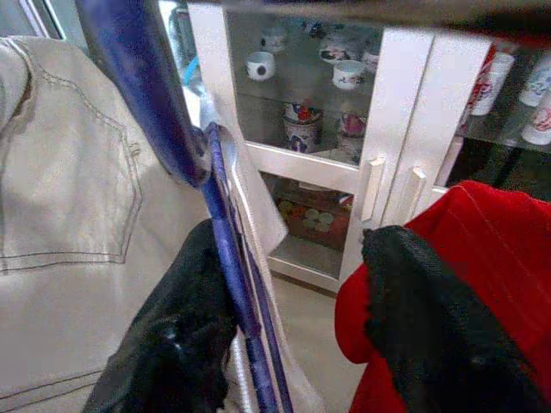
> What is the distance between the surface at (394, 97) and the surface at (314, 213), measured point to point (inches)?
16.6 inches
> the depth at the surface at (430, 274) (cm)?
7.2 centimetres
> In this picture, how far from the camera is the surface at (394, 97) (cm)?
50.8 centimetres
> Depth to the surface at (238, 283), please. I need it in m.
0.076 metres
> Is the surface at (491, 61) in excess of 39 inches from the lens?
no
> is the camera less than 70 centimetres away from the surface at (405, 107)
yes
